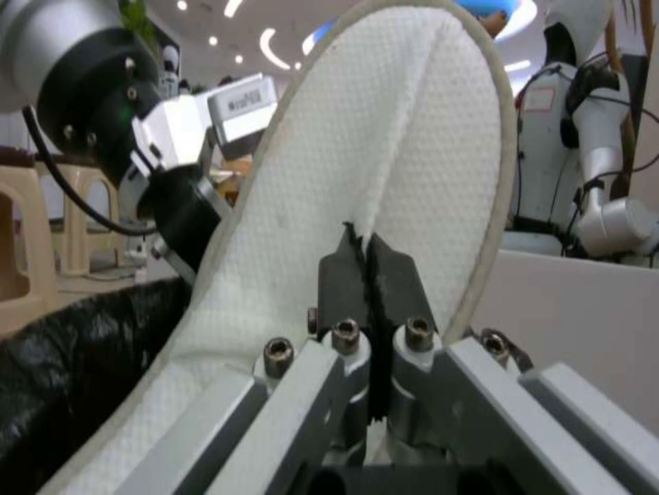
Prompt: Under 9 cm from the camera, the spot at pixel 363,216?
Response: no

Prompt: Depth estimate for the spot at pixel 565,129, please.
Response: 100.1 cm

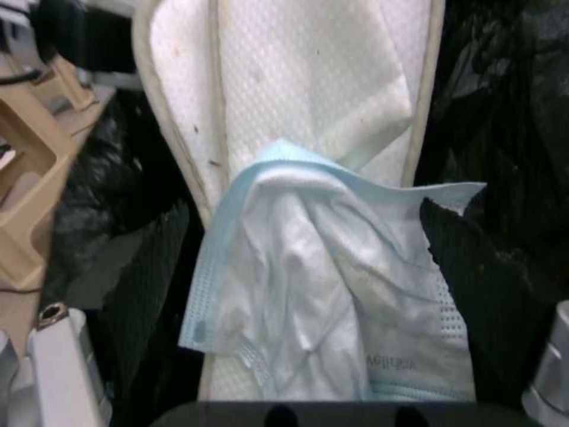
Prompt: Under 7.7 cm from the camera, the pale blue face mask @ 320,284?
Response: no

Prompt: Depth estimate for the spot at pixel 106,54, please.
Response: 17.6 cm

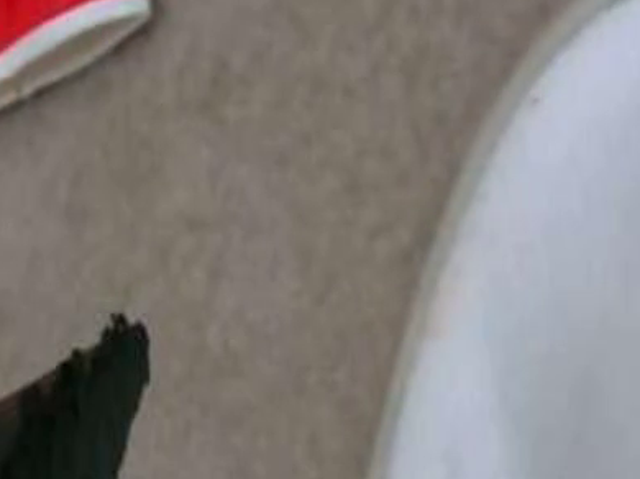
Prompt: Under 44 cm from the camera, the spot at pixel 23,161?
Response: yes

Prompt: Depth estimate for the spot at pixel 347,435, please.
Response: 20.9 cm

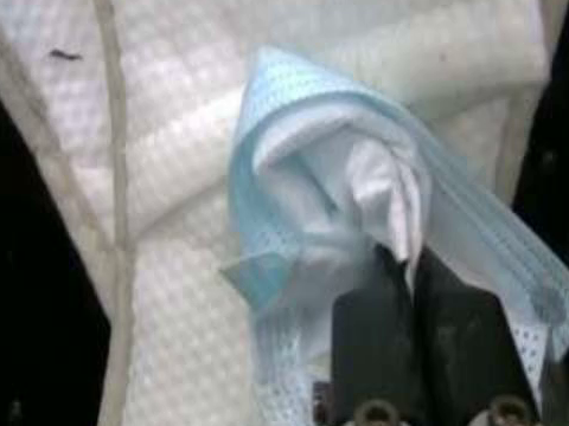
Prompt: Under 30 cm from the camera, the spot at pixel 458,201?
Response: yes

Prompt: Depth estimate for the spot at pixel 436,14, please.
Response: 13.7 cm

